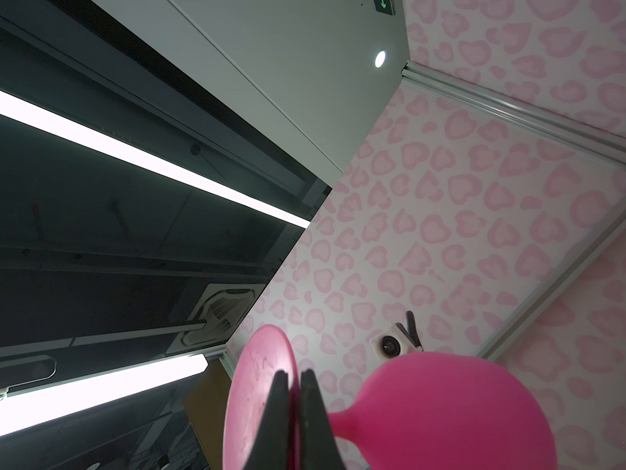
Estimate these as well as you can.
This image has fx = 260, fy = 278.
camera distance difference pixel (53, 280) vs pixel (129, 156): 0.54m
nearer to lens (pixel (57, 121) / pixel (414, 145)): pixel (414, 145)
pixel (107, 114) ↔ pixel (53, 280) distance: 1.29m
